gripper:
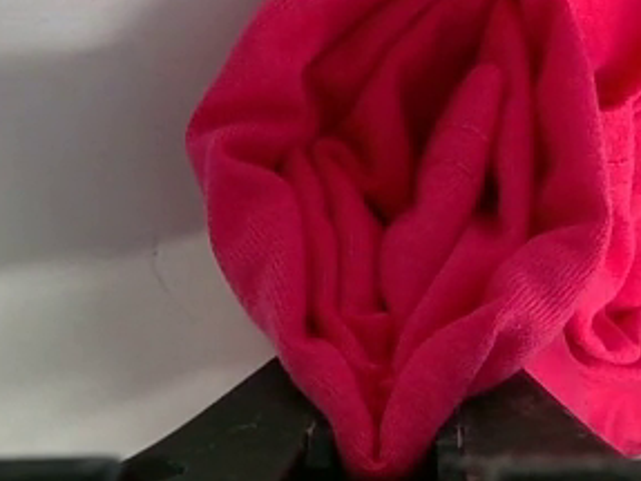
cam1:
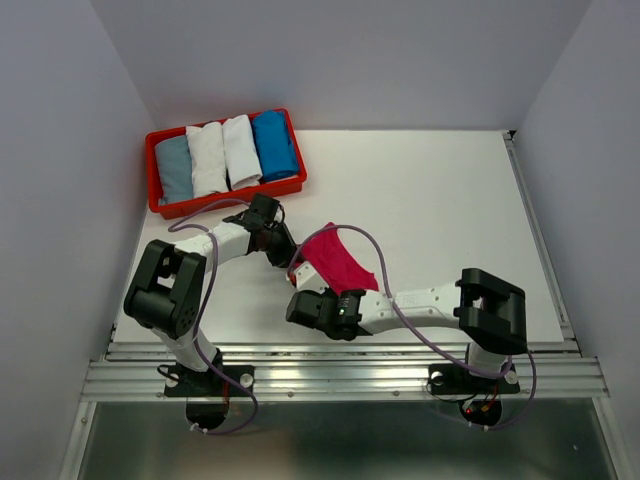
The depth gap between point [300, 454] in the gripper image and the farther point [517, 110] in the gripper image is 0.048 m.
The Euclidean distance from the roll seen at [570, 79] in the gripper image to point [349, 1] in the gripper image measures 0.035 m.
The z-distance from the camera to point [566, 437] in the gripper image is 0.080 m.
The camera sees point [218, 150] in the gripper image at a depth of 0.126 m.
